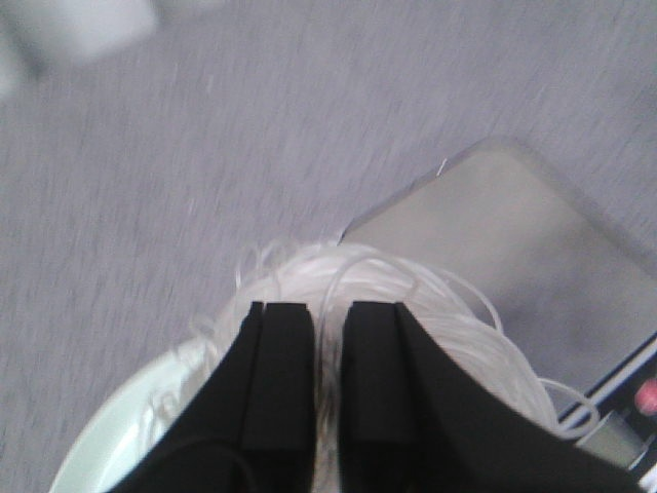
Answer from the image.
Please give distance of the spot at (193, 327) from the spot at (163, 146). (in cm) 16 cm
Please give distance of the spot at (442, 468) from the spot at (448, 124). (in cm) 34 cm
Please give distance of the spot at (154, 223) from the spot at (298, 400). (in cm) 29 cm
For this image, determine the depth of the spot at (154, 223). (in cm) 35 cm
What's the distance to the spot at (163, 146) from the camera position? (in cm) 39 cm
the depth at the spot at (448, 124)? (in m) 0.38 m
